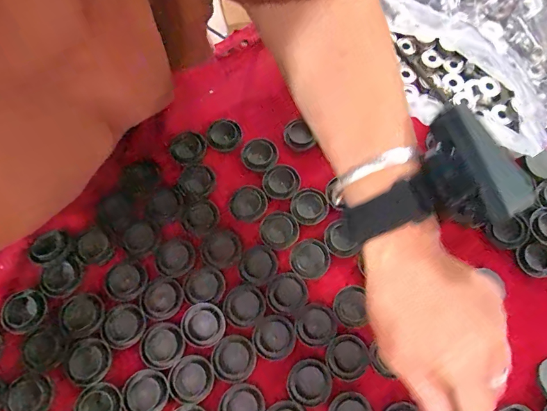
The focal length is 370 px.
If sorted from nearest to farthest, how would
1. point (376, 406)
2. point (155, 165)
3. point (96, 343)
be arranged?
point (376, 406) → point (96, 343) → point (155, 165)

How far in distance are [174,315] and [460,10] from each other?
38.1 cm

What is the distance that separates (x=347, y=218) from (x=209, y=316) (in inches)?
5.39

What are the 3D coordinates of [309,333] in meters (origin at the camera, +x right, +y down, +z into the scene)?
(0.029, 0.101, 0.290)

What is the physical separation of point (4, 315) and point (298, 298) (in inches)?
8.94

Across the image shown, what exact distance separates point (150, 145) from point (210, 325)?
16.6 cm

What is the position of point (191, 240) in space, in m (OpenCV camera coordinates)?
(-0.067, 0.030, 0.320)

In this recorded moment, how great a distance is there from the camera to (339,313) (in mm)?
290

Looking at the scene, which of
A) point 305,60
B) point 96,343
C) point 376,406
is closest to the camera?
point 305,60

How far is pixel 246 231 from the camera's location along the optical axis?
1.059 feet

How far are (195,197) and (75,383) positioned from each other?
165mm

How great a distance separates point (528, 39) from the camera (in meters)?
0.331

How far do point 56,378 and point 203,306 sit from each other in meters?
0.116

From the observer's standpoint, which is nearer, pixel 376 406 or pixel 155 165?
pixel 376 406

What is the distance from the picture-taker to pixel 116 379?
0.285m

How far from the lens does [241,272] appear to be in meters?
0.310

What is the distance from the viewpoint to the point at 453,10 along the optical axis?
0.355m

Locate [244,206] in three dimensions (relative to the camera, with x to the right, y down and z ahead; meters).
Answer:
(-0.024, 0.002, 0.330)

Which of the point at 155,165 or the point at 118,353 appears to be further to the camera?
the point at 155,165

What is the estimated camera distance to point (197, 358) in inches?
11.25

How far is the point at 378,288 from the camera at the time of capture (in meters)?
0.213

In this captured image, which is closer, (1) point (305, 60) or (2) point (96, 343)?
(1) point (305, 60)

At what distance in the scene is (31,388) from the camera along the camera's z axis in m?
0.288
